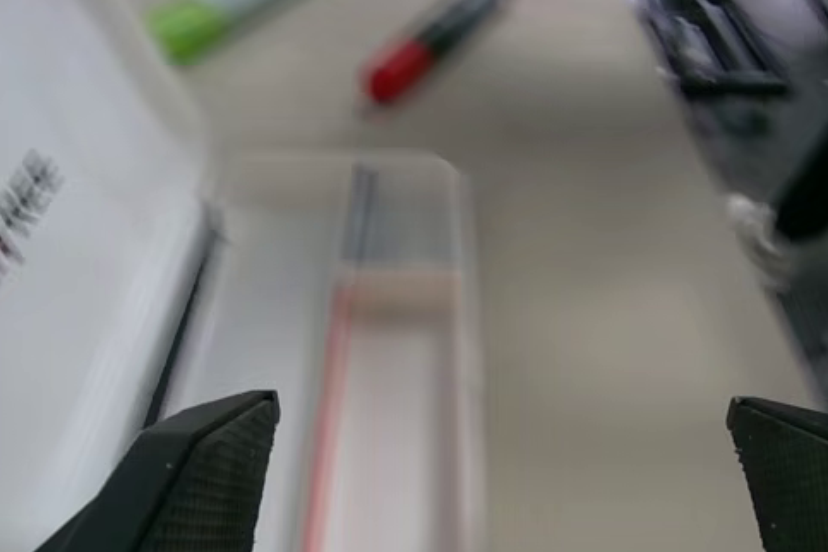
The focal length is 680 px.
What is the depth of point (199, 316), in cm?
20.3
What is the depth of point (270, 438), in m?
0.101
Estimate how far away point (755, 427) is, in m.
0.095
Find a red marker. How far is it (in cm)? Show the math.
Location: (436, 36)
Edge pixels: (421, 20), (452, 53)
Size in the image = sqrt((452 - 421)^2 + (53 - 20)^2) = 45 px
Physical size: about 2.0 cm
Distance from the camera = focal length * physical size / size in the image = 680 * 2.0 / 45 = 30.2 cm
